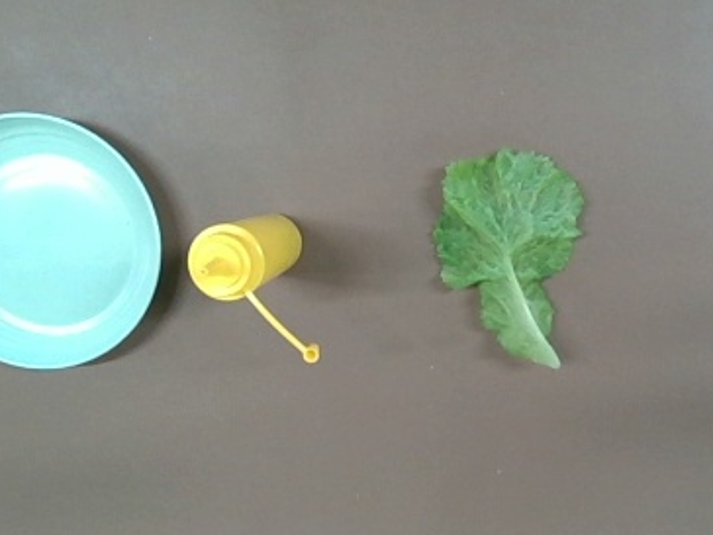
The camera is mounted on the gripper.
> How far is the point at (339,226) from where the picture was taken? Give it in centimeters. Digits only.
61.0
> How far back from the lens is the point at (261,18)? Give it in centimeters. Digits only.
59.3
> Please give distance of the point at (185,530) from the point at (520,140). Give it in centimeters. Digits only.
43.2
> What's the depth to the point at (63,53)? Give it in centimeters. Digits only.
61.4
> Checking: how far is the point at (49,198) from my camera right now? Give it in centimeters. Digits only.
62.5
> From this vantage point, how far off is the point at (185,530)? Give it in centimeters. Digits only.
66.0
